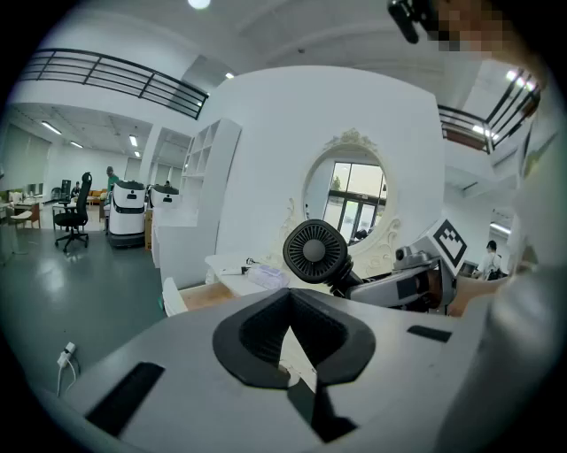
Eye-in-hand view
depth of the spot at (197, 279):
126 cm
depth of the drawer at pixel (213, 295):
54 cm
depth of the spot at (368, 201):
62 cm
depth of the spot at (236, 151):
127 cm
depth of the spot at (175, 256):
105 cm
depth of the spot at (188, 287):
118 cm
